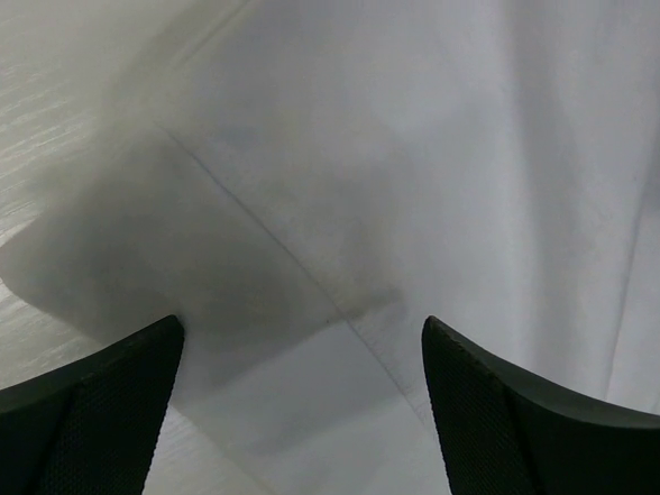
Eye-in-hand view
fingertips → the white fabric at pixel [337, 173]:
0.05 meters
